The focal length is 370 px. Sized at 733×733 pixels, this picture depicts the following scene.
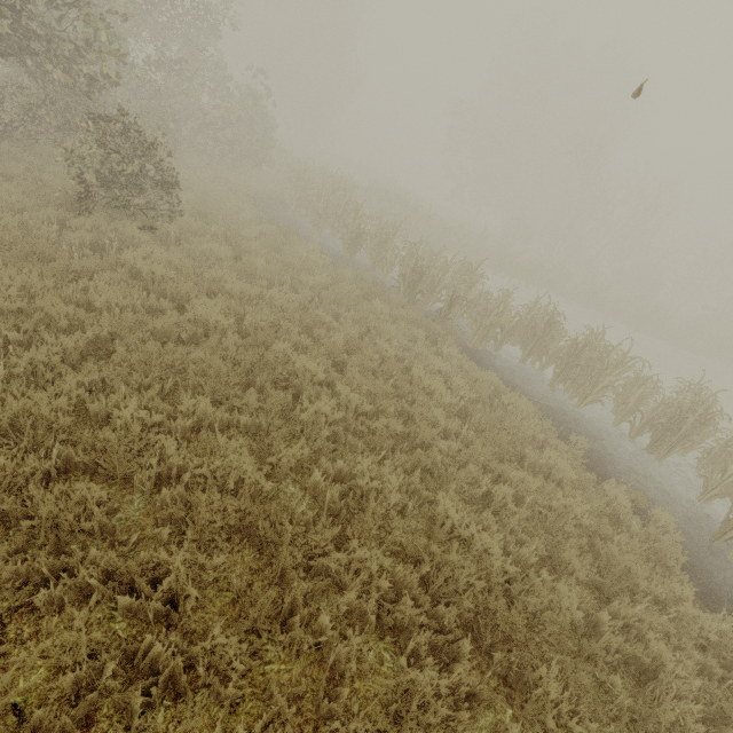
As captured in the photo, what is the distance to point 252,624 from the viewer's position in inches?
123

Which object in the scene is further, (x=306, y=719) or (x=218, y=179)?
(x=218, y=179)

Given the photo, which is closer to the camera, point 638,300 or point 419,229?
point 419,229

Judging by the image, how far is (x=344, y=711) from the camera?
9.62 feet

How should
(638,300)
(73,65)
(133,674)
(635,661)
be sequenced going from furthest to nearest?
(638,300) > (73,65) > (635,661) > (133,674)

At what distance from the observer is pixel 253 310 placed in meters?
6.98

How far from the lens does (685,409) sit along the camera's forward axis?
8.45 m

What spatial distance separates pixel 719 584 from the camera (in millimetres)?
5855

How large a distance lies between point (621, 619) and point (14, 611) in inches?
237

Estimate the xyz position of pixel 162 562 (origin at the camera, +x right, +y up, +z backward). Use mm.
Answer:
(-1645, -1581, -2949)

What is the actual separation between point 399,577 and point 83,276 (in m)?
7.03

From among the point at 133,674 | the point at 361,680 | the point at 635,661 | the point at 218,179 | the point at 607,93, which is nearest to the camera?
the point at 133,674

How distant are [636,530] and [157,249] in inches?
392

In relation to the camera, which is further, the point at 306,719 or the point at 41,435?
the point at 41,435

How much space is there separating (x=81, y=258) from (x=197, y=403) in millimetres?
4284

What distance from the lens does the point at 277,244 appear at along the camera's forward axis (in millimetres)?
10492

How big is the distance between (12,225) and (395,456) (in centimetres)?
778

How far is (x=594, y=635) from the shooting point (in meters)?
4.21

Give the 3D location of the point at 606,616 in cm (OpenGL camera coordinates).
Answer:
(275, -287, -421)

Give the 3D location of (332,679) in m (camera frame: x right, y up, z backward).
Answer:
(-0.28, -2.63, -3.08)

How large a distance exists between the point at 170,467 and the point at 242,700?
7.28ft

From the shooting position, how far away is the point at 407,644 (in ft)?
11.1

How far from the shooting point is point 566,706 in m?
3.08
